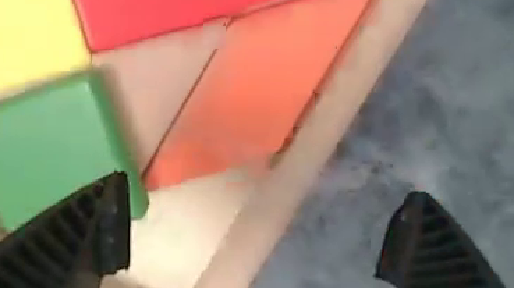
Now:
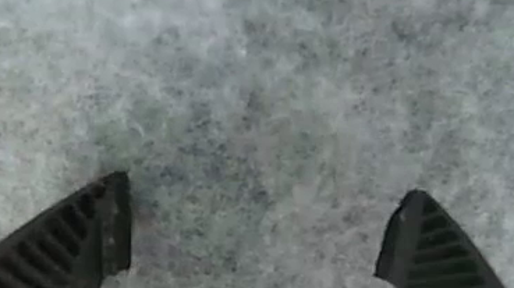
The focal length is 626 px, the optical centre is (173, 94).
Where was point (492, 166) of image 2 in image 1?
out of view
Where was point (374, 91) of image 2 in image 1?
out of view
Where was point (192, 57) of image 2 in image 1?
out of view
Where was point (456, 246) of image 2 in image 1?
on the gripper
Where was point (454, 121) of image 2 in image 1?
out of view
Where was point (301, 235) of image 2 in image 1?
out of view
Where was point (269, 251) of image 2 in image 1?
out of view
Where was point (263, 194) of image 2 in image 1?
out of view
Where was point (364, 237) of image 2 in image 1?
out of view
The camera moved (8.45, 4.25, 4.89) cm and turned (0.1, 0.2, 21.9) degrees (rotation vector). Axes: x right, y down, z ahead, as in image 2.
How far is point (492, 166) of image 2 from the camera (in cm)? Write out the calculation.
Same point in image 1: out of view, so can't triangulate
Estimated depth ≈ 13.5 cm
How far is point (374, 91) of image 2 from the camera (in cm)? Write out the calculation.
Same point in image 1: out of view, so can't triangulate
Estimated depth ≈ 12.8 cm
